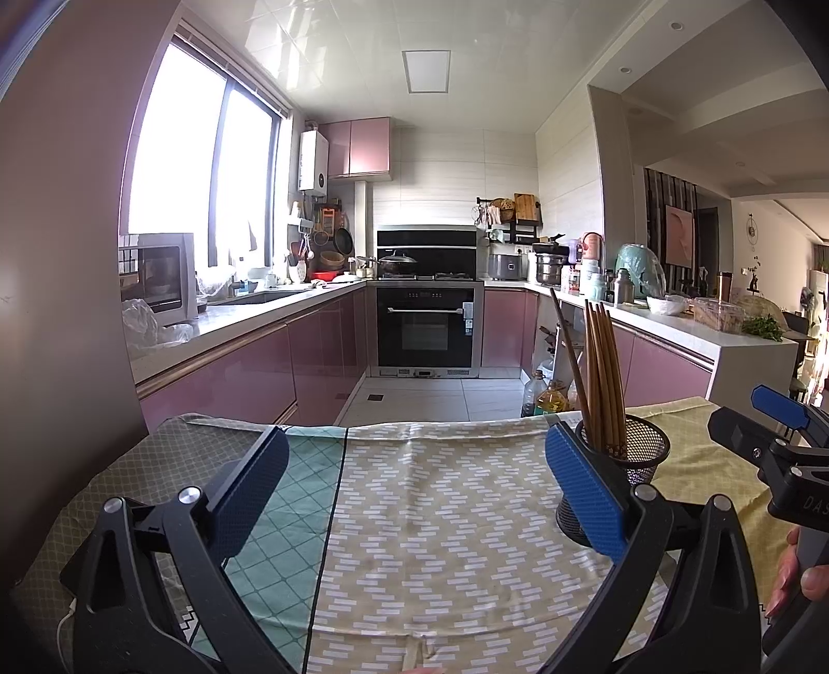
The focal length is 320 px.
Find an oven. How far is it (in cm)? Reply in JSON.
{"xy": [424, 326], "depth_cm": 248.8}
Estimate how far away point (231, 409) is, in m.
0.723
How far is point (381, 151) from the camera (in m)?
2.442
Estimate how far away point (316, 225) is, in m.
2.591
